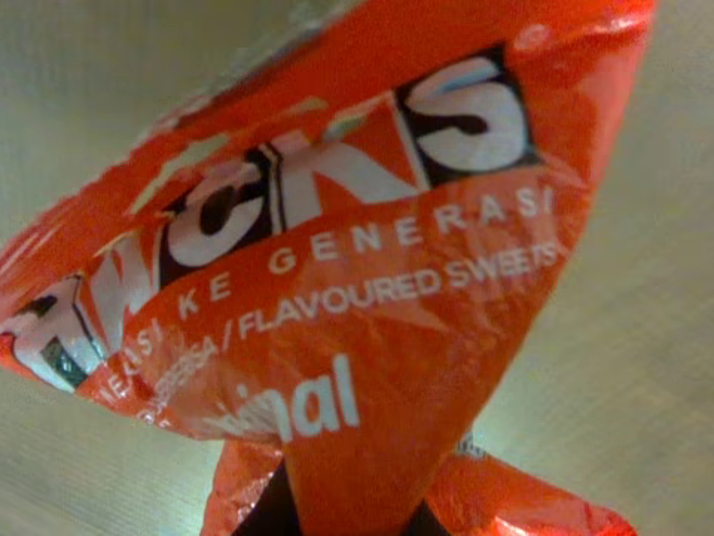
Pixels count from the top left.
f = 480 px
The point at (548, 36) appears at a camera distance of 13.6 centimetres.
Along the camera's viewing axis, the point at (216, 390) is 8.6 centimetres out.
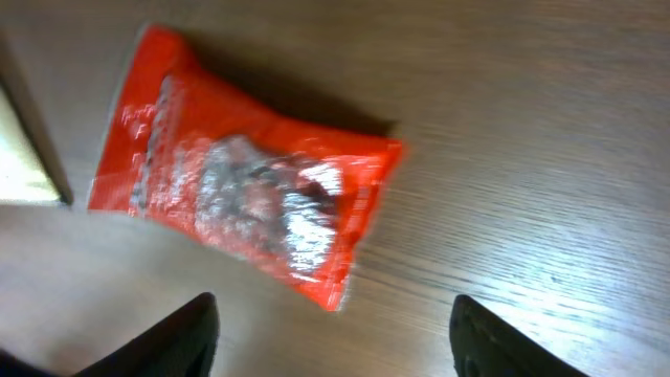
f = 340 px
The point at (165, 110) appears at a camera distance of 17.7 centimetres.
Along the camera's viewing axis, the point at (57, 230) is 30.6 centimetres out.
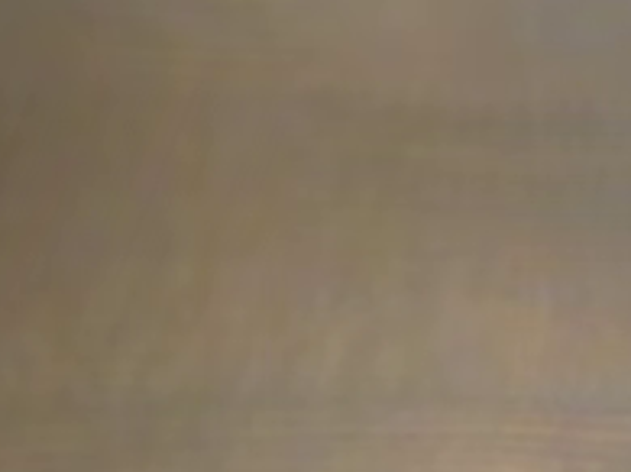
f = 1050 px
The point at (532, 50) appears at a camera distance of 46.8 centimetres.
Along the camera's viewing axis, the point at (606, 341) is 43.0 centimetres out.
